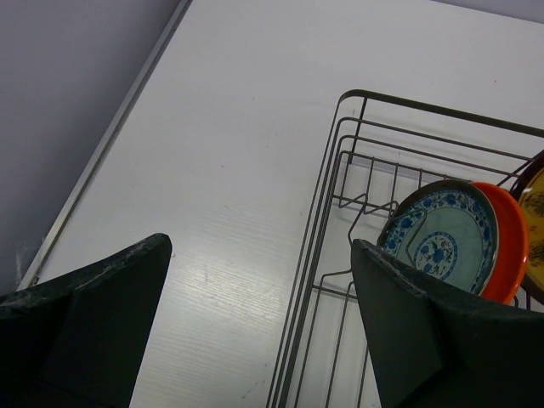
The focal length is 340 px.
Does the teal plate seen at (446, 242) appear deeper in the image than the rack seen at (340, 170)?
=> No.
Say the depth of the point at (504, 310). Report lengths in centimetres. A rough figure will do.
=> 7 centimetres.
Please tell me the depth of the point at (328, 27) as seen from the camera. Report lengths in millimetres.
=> 524 millimetres.
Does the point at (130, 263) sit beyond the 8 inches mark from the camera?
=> No.
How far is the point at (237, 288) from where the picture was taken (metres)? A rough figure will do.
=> 0.37 metres.
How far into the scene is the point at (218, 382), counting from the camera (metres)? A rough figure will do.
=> 0.34 metres.
